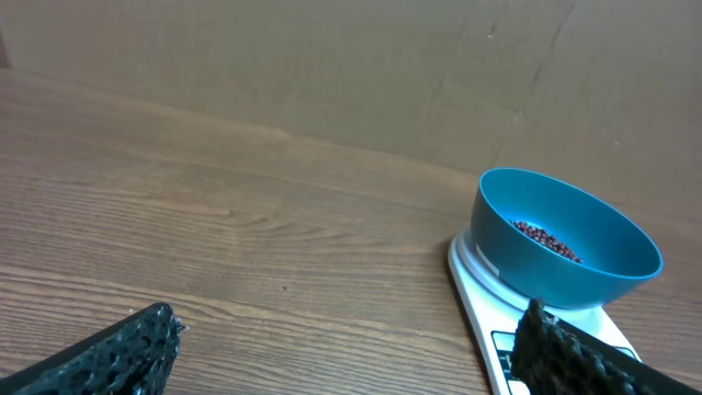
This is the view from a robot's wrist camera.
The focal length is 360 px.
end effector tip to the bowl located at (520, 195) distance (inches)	15
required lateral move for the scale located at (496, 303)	right
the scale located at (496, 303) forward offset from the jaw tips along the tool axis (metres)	0.18
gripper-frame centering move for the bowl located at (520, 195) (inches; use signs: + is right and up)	8, -4
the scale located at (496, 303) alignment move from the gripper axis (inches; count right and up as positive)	5, -6
